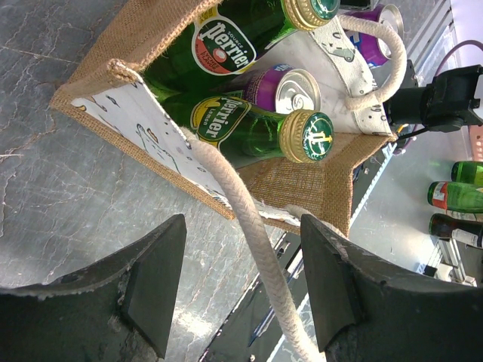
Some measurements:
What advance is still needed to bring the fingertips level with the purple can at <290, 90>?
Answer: 12.4 cm
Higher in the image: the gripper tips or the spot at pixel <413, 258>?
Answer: the gripper tips
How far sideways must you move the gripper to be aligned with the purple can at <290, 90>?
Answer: 3.9 cm right
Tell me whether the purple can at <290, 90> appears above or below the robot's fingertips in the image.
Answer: above
